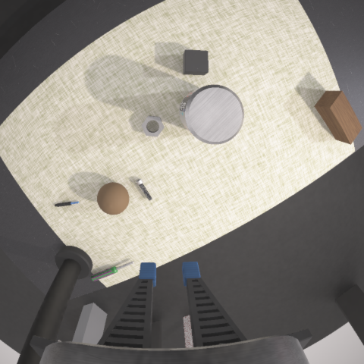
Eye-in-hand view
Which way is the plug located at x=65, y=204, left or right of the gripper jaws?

Left

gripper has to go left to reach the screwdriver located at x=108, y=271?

Yes

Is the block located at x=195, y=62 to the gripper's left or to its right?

Right

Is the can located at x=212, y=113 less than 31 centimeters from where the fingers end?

Yes

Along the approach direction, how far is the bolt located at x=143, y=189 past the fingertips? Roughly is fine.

About 25 centimeters

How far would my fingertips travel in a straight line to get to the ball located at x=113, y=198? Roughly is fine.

About 23 centimeters

